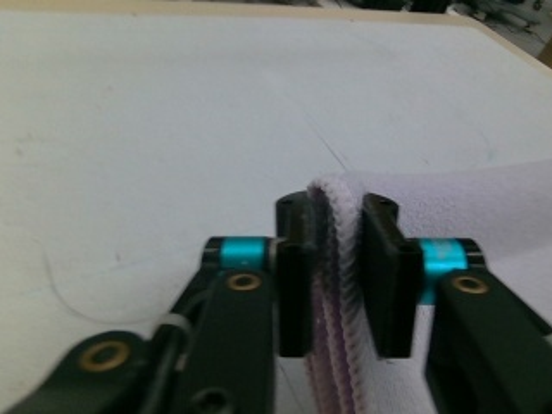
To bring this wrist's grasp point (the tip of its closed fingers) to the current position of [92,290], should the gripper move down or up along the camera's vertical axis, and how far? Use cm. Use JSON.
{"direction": "down", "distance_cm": 2.2}

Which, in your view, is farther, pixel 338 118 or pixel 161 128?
pixel 338 118

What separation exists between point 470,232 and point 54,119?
0.207 meters

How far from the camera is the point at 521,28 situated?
275.6 cm

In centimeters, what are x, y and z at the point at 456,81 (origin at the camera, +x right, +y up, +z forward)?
(15.9, 11.0, 32.1)

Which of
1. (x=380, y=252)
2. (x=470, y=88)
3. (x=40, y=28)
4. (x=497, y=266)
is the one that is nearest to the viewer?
(x=380, y=252)

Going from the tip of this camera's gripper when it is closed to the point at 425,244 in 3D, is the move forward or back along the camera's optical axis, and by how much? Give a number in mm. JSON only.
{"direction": "back", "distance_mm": 34}

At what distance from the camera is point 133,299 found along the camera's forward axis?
0.444 feet

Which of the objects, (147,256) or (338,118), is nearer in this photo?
(147,256)

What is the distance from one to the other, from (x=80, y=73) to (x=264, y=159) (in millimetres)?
116

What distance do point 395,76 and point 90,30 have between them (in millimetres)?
224

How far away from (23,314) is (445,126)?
26.5 cm

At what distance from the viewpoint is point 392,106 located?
0.877 feet

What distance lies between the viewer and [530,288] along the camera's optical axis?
0.570 feet

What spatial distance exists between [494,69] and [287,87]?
0.810 feet

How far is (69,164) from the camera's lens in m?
0.170

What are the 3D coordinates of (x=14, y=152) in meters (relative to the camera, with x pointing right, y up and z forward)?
(-0.113, 0.024, 0.168)

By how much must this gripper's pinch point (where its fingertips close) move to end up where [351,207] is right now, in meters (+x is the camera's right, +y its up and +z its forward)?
(0.002, 0.007, -0.022)

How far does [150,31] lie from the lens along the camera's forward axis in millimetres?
262

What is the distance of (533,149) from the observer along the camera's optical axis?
272mm

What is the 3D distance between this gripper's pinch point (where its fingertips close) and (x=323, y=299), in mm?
27

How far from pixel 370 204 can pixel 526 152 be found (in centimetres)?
24.2

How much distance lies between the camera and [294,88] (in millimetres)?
253

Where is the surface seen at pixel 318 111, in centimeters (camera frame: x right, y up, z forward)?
(2.8, 6.2, 24.1)

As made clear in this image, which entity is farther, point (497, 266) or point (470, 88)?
point (470, 88)

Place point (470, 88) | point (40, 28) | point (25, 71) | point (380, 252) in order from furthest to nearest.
point (470, 88) > point (40, 28) > point (25, 71) > point (380, 252)

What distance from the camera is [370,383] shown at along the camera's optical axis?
9.2 cm
